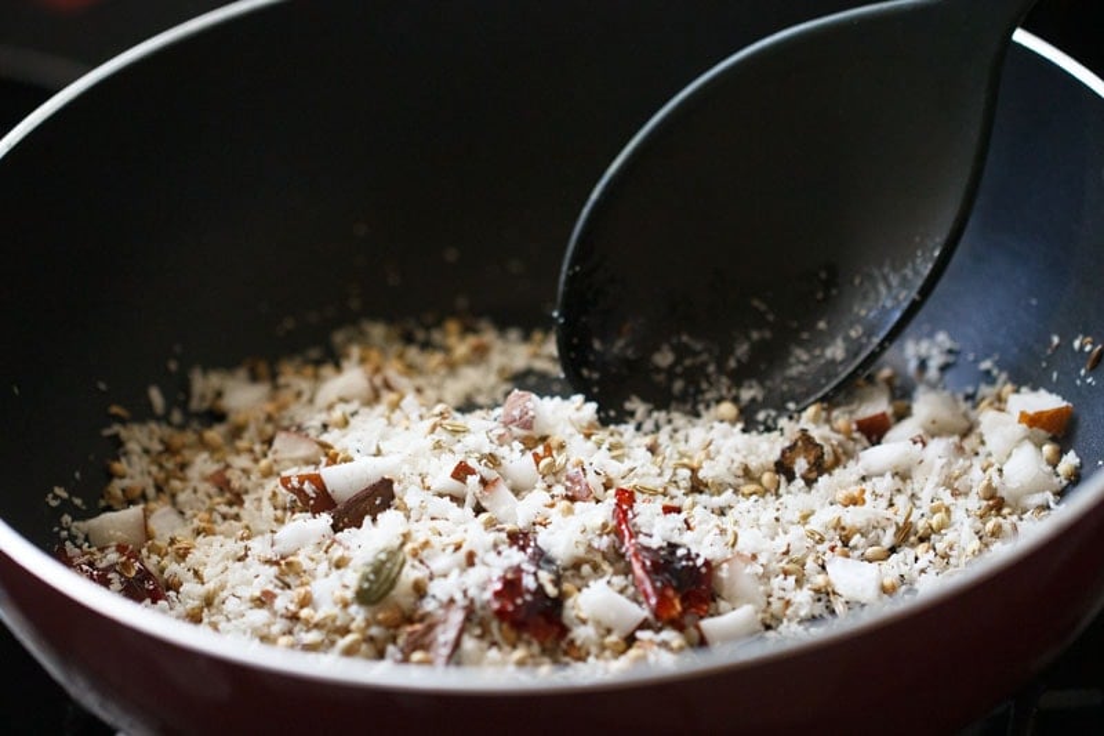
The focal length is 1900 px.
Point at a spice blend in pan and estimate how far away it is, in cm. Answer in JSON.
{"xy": [541, 507], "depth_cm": 35.4}
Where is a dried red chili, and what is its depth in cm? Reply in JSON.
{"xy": [664, 570], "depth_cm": 33.7}
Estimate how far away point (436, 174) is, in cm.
44.9
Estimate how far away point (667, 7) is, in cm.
43.3
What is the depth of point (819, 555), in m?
0.360
